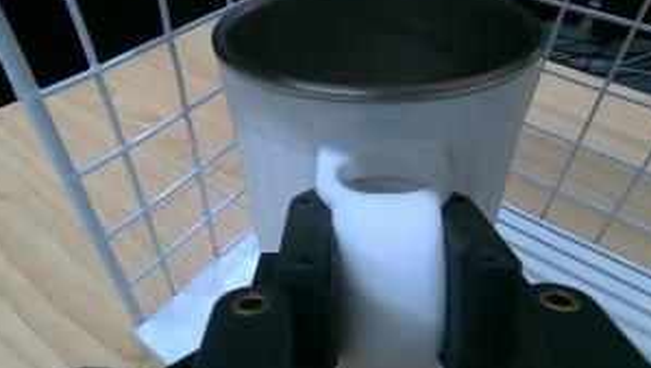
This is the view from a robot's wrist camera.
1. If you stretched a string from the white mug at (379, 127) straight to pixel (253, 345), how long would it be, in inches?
1.8 in.
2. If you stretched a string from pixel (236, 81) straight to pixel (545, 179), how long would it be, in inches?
8.6 in.
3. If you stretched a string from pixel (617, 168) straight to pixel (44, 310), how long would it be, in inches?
11.9 in.
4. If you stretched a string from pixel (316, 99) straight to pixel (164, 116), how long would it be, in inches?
9.5 in.
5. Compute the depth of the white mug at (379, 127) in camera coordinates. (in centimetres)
8.7 cm.
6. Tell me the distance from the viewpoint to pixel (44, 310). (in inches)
7.8 in.
